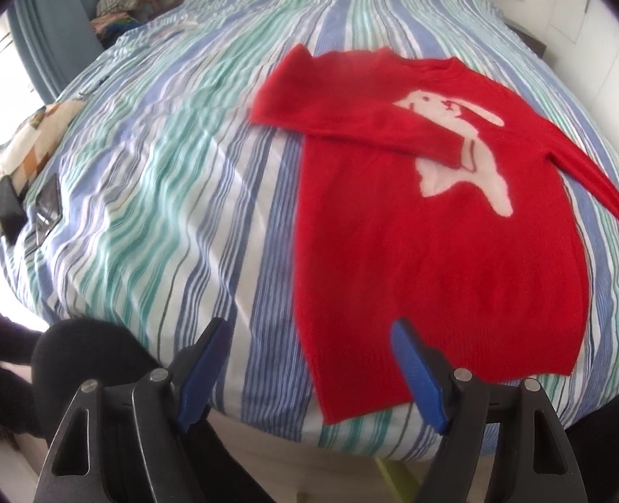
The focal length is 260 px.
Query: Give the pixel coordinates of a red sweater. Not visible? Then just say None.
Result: (431, 243)
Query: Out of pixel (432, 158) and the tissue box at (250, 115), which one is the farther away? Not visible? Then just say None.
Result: None
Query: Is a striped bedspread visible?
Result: Yes
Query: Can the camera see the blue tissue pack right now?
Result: No
